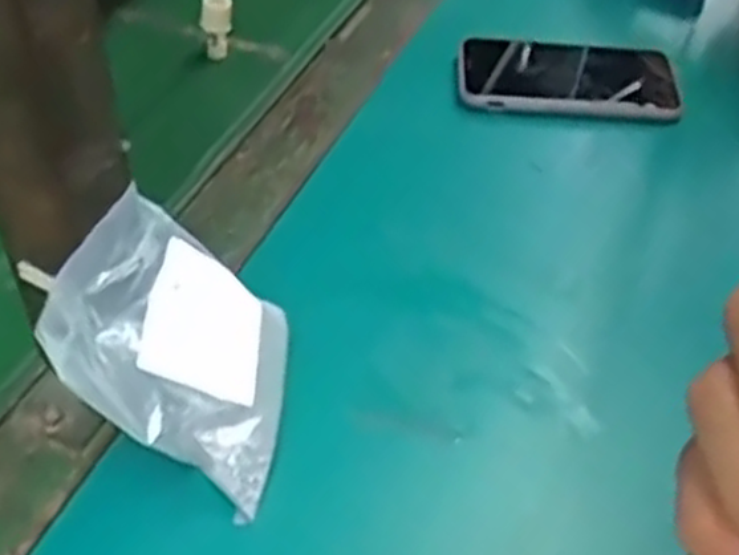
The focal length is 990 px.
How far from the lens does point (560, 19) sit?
0.734m

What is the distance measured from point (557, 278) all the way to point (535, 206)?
0.056 metres

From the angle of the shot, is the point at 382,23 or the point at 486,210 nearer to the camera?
the point at 486,210

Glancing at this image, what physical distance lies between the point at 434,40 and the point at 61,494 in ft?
1.306

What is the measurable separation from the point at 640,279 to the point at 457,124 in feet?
0.512

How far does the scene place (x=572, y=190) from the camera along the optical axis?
1.931 feet

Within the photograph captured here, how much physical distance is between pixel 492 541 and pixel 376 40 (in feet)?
1.229

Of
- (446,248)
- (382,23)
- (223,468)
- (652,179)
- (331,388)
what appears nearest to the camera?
(223,468)

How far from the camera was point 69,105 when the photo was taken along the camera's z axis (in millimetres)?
355

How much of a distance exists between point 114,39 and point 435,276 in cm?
30.8

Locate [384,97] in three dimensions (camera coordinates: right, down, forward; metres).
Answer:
(0.010, -0.117, 0.649)

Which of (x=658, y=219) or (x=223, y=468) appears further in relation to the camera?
(x=658, y=219)

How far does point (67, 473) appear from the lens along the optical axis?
0.433 m

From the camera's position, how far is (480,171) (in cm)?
59.7

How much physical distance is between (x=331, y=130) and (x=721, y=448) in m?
0.449

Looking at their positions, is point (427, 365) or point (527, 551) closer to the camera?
point (527, 551)

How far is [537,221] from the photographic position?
1.883 feet

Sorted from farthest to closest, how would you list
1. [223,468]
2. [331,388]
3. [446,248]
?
[446,248] > [331,388] > [223,468]

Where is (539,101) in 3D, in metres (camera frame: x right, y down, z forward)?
(0.107, -0.111, 0.624)

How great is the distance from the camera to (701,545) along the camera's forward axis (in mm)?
203

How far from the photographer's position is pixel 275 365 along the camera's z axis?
44.7 cm

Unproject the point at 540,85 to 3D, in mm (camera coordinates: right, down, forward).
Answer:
(110, -123, 636)

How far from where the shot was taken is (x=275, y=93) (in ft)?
2.089
